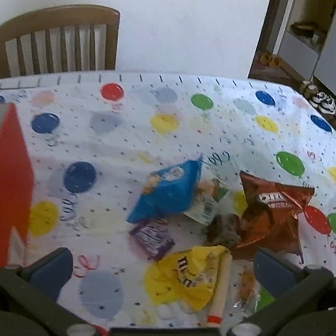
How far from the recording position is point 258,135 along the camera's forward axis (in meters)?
0.426

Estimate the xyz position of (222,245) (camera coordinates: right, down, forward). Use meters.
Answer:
(0.053, 0.074, 0.260)

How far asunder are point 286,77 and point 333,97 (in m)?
0.534

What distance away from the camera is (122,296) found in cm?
22.7

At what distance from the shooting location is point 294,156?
40.2 centimetres

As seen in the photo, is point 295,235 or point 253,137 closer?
point 295,235

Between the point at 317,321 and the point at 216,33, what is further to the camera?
the point at 216,33

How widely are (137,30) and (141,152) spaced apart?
2.875 ft

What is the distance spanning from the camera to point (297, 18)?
2459 millimetres

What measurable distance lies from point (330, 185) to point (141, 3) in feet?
3.152

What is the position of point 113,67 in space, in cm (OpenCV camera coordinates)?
(-20.3, -38.0, 100.2)

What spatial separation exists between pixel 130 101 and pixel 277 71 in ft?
8.460

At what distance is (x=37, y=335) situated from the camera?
0.171ft

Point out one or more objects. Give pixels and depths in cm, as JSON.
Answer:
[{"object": "white cloth", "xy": [208, 125], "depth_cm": 42.5}]

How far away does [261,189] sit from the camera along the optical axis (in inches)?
11.06

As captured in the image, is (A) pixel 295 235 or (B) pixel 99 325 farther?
(A) pixel 295 235

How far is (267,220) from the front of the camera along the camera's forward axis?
26.2 cm

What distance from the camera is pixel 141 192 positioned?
0.286 metres
